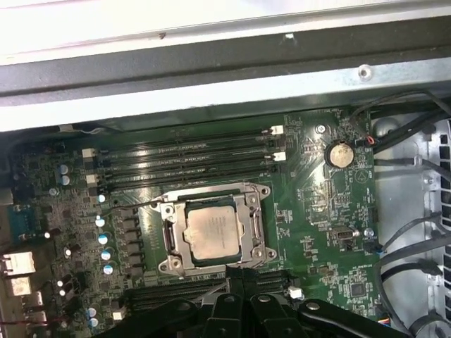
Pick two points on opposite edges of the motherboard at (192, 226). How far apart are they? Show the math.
Actual span ≈ 15.2 cm
Opposite edges: (186, 125), (197, 300)
Apparent span = √((197 − 186)² + (300 − 125)²) = 175 px
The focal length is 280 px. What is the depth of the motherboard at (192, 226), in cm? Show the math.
Depth = focal length × actual span / apparent span = 280 × 15.2 / 175 = 24.3 cm
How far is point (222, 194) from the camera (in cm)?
23.7
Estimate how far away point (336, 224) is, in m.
0.246
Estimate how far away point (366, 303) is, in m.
0.254
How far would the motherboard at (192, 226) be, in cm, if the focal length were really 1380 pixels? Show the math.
Depth = focal length × actual span / apparent span = 1380 × 15.2 / 175 = 119.9 cm
